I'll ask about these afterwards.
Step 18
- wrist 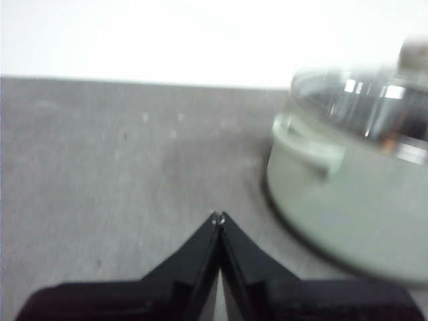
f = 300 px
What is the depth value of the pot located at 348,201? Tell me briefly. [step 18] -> Depth: 0.260 m.
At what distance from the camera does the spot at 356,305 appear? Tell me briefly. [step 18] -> Close to 0.052 m.
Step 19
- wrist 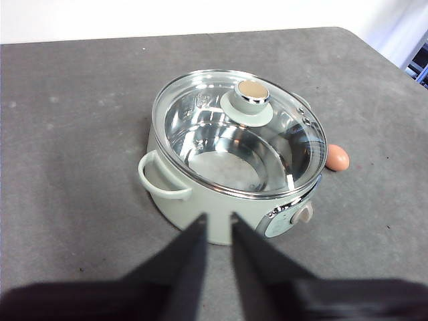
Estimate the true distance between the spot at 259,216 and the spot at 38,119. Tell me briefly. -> Best guess: 0.420 m.
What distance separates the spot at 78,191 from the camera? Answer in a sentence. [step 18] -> I'd say 0.364 m.
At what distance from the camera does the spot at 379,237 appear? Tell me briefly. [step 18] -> Somewhere near 0.257 m.
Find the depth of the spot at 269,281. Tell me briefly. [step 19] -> 0.075 m or so.
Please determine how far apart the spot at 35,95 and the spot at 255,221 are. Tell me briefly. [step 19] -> Around 0.472 m.
